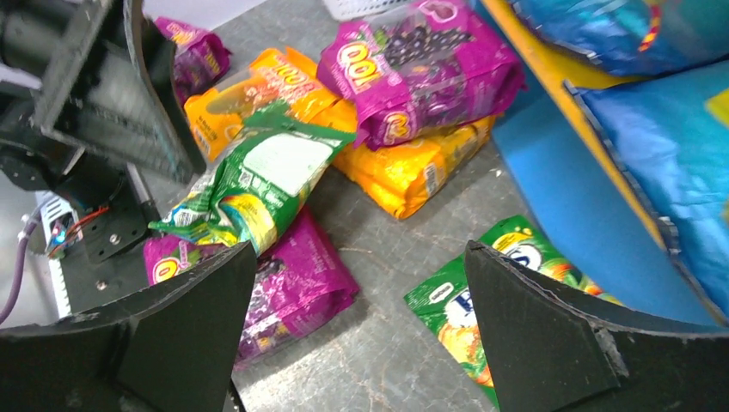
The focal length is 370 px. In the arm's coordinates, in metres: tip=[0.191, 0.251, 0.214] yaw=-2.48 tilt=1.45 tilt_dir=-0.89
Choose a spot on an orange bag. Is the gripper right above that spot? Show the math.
Orange bag: at (401, 173)
Spot straight below the gripper: (396, 350)
Gap right in the image ≈ 0.016 m
Gap up in the image ≈ 0.142 m
Image right, in the arm's axes = (cos(yaw), sin(yaw)) = (cos(-2.48), sin(-2.48)) = (-0.789, -0.614)
Image up, in the arm's axes = (-sin(yaw), cos(yaw)) = (0.614, -0.789)
Move = gap right × image right + gap up × image up = 0.016 × (-0.789, -0.614) + 0.142 × (0.614, -0.789) = (0.075, -0.122) m
Target = tip + move = (0.191, 0.251) + (0.075, -0.122) = (0.266, 0.129) m
Length of the move = √(0.075² + (-0.122)²) = 0.143 m
Lined up (within 0.02 m)? 0.143 ≥ 0.02, so no
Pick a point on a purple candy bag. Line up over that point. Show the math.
Purple candy bag: at (419, 62)
Spot straight below the gripper: (396, 350)
Gap right in the image ≈ 0.040 m
Gap up in the image ≈ 0.212 m
Image right, in the arm's axes = (cos(yaw), sin(yaw)) = (cos(-2.48), sin(-2.48)) = (-0.789, -0.614)
Image up, in the arm's axes = (-sin(yaw), cos(yaw)) = (0.614, -0.789)
Move = gap right × image right + gap up × image up = 0.040 × (-0.789, -0.614) + 0.212 × (0.614, -0.789) = (0.099, -0.192) m
Target = tip + move = (0.191, 0.251) + (0.099, -0.192) = (0.290, 0.059) m
Length of the move = √(0.099² + (-0.192)²) = 0.216 m
Lined up before the move (within 0.02 m)? 0.216 ≥ 0.02, so no
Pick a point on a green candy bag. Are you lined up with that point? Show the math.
Green candy bag: at (241, 205)
Spot straight below the gripper: (396, 350)
Gap right in the image ≈ -0.116 m
Gap up in the image ≈ 0.100 m
Image right, in the arm's axes = (cos(yaw), sin(yaw)) = (cos(-2.48), sin(-2.48)) = (-0.789, -0.614)
Image up, in the arm's axes = (-sin(yaw), cos(yaw)) = (0.614, -0.789)
Move = gap right × image right + gap up × image up = -0.116 × (-0.789, -0.614) + 0.100 × (0.614, -0.789) = (0.153, -0.008) m
Target = tip + move = (0.191, 0.251) + (0.153, -0.008) = (0.344, 0.243) m
Length of the move = √(0.153² + (-0.008)²) = 0.153 m
Lined up (within 0.02 m)? 0.153 ≥ 0.02, so no
